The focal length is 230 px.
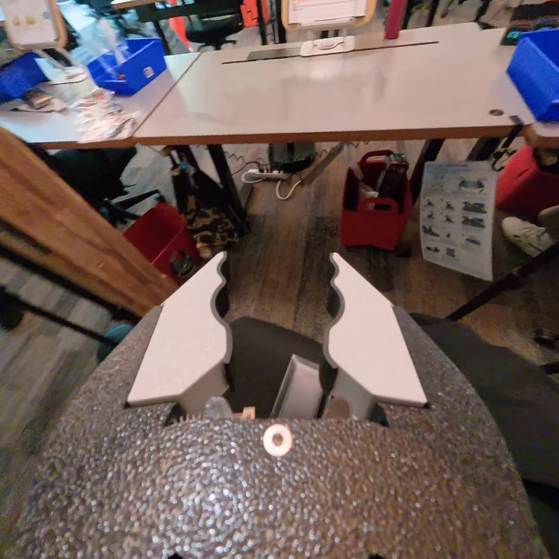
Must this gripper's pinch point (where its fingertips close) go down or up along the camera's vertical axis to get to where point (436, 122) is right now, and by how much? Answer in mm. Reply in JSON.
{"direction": "up", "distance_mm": 427}

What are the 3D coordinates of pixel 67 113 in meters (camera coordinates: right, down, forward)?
(-0.949, -0.742, 1.049)

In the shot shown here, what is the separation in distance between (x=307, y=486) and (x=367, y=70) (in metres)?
1.210

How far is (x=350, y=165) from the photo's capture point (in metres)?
1.320

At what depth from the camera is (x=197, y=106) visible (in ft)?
2.993

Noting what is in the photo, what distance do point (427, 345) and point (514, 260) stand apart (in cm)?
161.7

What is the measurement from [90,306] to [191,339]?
175.5cm

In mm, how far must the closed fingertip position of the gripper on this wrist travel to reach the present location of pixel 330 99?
904

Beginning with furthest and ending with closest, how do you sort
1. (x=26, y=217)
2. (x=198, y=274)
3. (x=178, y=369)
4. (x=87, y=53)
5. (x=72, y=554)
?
(x=87, y=53) → (x=26, y=217) → (x=198, y=274) → (x=178, y=369) → (x=72, y=554)

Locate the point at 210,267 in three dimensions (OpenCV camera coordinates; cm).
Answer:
(-3.4, -0.6, 11.7)

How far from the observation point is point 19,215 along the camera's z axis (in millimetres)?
540

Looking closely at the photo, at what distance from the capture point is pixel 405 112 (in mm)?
706

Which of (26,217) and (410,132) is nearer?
(26,217)

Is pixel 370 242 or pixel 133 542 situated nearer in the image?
pixel 133 542

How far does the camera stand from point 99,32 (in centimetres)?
407.3

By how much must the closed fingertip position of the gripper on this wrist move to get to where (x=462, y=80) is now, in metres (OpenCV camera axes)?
(0.586, -0.624, 0.599)

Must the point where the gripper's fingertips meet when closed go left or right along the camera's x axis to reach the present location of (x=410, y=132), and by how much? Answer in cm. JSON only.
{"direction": "right", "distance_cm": 37.1}

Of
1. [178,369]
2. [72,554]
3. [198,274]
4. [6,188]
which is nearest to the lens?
[72,554]

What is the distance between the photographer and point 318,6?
876 millimetres

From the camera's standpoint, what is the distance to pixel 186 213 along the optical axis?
1.185 m

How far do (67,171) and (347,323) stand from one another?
151.5 centimetres

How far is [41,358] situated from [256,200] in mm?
1567

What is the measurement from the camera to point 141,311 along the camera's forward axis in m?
0.947

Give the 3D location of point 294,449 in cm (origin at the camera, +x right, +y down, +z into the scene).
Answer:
(0.3, 3.6, 4.9)

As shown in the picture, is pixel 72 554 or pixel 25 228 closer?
pixel 72 554

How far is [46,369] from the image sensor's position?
124.5 cm

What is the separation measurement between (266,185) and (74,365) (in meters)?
1.592
